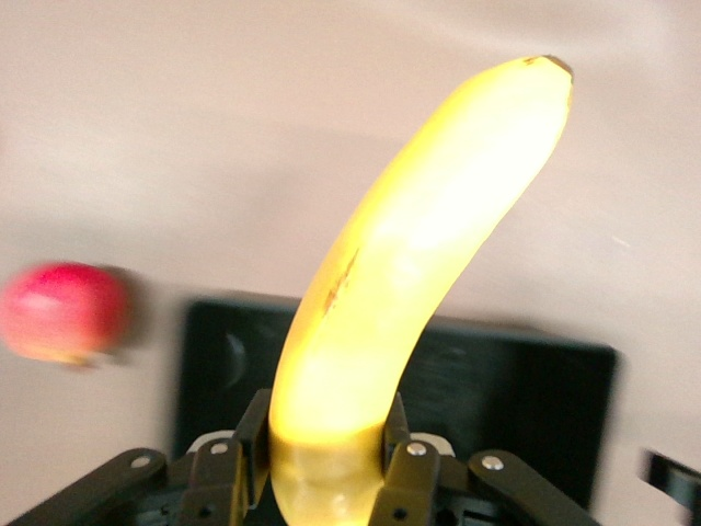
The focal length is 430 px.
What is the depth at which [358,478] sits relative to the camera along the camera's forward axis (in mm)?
127

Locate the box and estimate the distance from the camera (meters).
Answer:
(504,384), 0.387 meters

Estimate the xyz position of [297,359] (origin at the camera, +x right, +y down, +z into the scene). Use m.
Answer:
(-0.016, 0.026, 0.120)

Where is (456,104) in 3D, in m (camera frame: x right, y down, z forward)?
(0.029, -0.047, 0.122)

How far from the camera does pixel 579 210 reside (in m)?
0.399

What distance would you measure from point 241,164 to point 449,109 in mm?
281

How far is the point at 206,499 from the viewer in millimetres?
89

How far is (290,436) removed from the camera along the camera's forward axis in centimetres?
12.2

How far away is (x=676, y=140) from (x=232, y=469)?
0.478 metres

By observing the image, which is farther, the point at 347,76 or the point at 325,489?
the point at 347,76

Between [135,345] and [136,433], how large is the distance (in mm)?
81

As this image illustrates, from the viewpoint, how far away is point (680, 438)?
428mm

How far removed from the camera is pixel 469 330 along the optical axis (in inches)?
15.06

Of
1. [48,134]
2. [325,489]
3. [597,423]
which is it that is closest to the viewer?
[325,489]

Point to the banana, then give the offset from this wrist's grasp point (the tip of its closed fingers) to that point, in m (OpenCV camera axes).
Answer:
(416,275), offset (0.027, -0.060, -0.049)

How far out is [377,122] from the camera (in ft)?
1.234

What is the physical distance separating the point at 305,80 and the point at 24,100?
23.5 cm

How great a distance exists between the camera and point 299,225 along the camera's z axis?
379 mm
